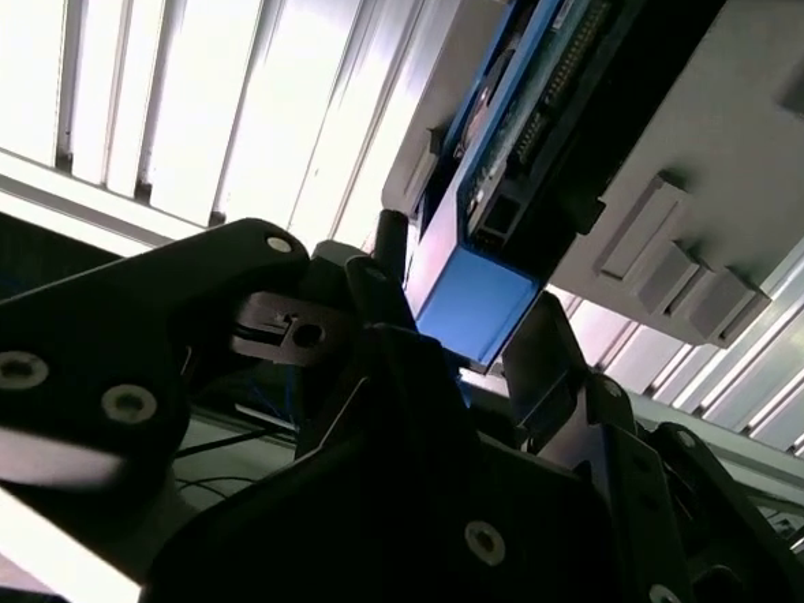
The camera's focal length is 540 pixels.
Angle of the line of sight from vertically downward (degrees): 33 degrees
